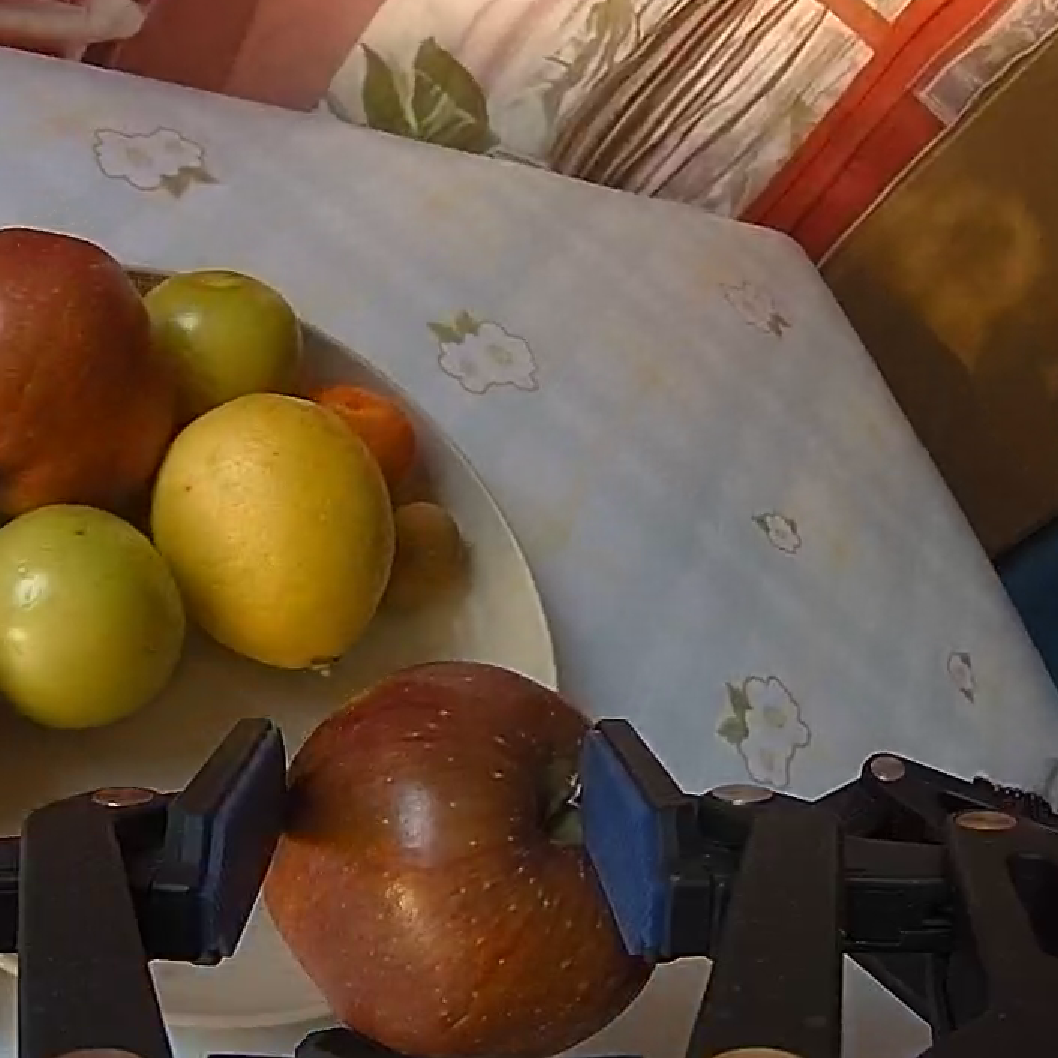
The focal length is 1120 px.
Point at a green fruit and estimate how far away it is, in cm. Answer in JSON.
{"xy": [71, 607], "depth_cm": 20.5}
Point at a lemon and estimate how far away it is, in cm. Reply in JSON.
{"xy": [270, 505], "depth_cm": 23.4}
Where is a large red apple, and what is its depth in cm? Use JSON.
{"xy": [429, 898], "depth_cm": 13.6}
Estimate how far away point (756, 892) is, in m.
0.083
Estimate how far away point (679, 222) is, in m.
0.554
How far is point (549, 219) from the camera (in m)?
0.483
